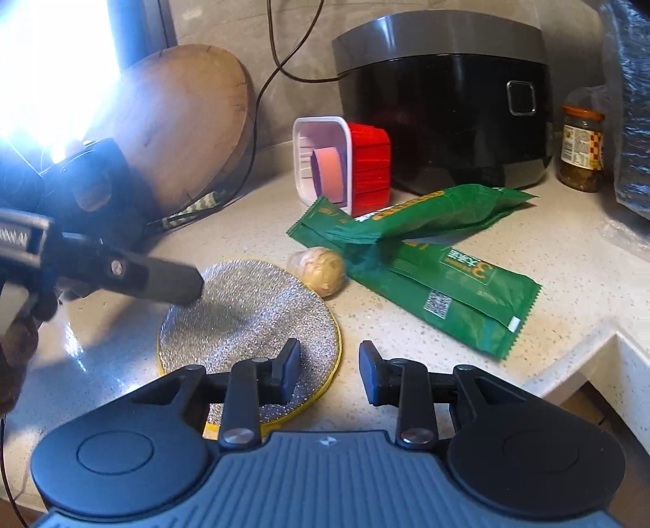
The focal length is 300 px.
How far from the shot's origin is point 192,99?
1.337 feet

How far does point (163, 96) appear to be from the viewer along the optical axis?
0.405 metres

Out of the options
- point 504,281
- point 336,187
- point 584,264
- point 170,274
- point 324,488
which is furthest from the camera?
point 336,187

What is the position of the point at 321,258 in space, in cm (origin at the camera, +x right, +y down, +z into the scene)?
(-0.5, -1.4, 22.0)

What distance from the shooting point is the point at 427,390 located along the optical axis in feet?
0.257

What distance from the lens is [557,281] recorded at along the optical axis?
0.185 meters

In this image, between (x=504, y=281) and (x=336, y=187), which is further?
(x=336, y=187)

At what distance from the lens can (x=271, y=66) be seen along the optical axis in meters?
0.494

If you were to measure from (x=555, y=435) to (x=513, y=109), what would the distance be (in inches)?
13.24

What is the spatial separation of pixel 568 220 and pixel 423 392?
0.303 metres

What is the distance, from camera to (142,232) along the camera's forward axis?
406 mm

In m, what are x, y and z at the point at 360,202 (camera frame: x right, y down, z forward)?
(0.032, -0.075, 0.298)

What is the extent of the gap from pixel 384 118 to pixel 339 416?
0.337 m

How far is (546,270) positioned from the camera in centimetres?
19.8

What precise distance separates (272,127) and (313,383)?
56.3cm

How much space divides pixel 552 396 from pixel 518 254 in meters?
0.135

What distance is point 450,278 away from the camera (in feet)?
0.566

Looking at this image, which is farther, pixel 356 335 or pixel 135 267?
pixel 356 335

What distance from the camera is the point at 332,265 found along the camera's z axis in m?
0.219

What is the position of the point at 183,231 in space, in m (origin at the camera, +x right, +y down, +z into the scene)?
(-0.227, -0.072, 0.436)

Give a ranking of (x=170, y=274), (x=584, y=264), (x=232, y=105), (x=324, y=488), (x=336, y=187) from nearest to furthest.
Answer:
1. (x=324, y=488)
2. (x=170, y=274)
3. (x=584, y=264)
4. (x=336, y=187)
5. (x=232, y=105)

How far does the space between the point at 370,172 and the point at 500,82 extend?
181 millimetres

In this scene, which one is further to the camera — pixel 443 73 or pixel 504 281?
pixel 443 73
